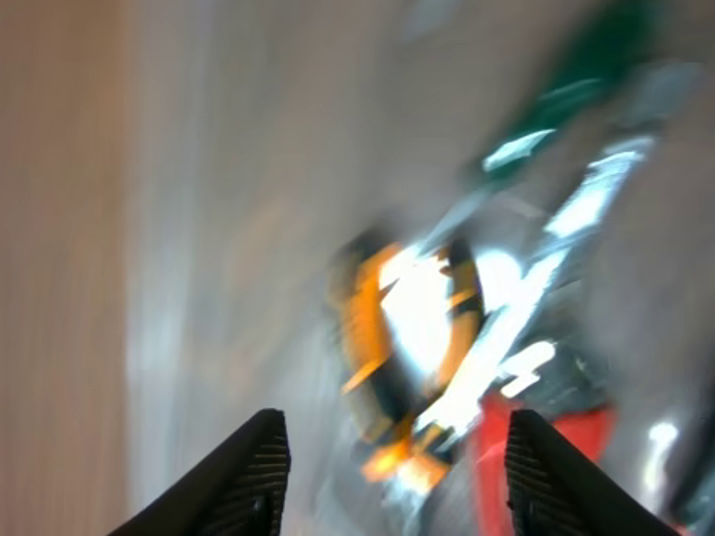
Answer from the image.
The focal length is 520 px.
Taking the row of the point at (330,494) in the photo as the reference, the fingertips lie above it.
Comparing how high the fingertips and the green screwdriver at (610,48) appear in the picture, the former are lower.
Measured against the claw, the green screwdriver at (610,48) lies right.
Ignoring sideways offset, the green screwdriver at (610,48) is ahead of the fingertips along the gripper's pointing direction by 10 centimeters.
